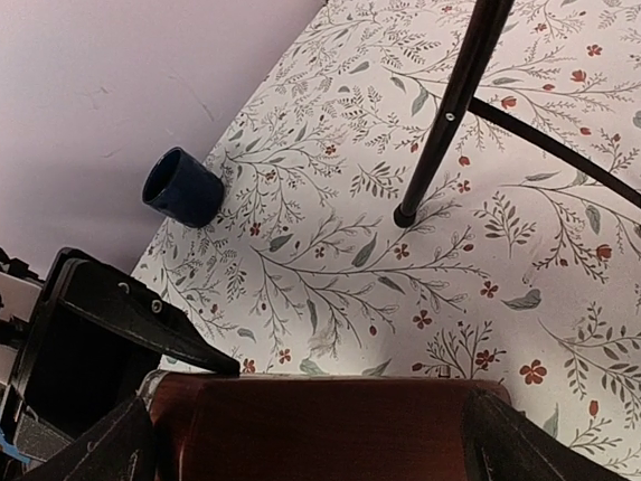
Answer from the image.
Question: I'm trying to aim at the stand leg near (x=490, y=30) — tell me the sideways and up/down shift.
Answer: right 67 mm / up 102 mm

Question: In the direction the fingers point, how far is the stand leg near (x=490, y=30) ahead of the jaws?
Answer: 72 mm

